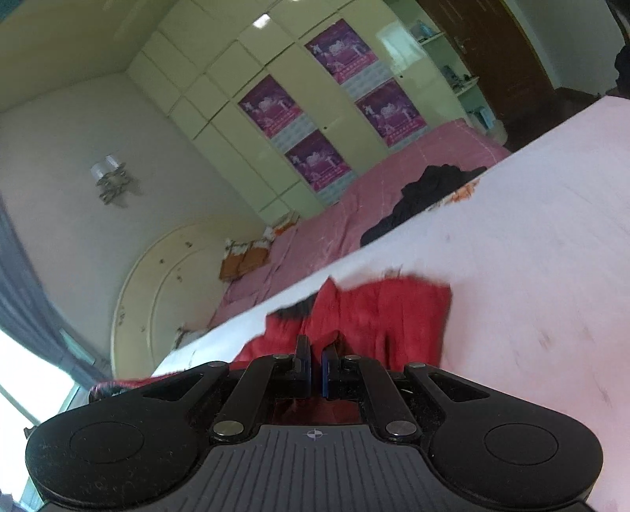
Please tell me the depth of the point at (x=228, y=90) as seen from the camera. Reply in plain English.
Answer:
The range from the camera to the point at (x=228, y=90) is 193 centimetres.
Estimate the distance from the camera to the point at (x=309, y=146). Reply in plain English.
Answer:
The point at (x=309, y=146) appears at a camera distance of 217 centimetres.
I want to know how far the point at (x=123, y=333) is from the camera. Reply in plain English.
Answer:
The distance from the camera to the point at (x=123, y=333) comes out to 126 centimetres.
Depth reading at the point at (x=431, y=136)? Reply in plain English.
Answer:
The z-distance from the camera to the point at (x=431, y=136) is 149 centimetres.
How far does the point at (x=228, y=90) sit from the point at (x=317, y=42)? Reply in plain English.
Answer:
The 3D distance between the point at (x=317, y=42) and the point at (x=228, y=90) comes to 79 centimetres.
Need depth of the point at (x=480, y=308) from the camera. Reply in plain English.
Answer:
The distance between the lens and the point at (x=480, y=308) is 32 centimetres.
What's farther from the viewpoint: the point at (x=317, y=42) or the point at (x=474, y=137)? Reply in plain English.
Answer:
Comparing how far the point at (x=317, y=42) and the point at (x=474, y=137) are from the camera, the farther is the point at (x=317, y=42).
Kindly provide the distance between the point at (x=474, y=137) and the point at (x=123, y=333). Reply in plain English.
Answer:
Straight-line distance, the point at (x=474, y=137) to the point at (x=123, y=333): 199 centimetres.
